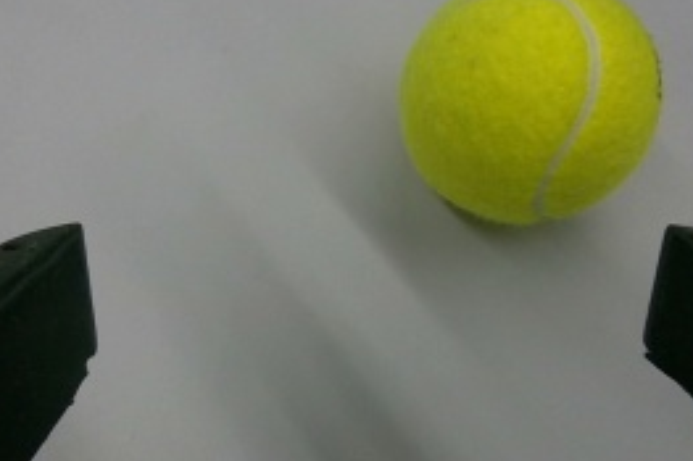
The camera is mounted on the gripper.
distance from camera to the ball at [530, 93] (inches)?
Around 4.9 in

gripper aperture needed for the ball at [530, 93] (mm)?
Around 61 mm

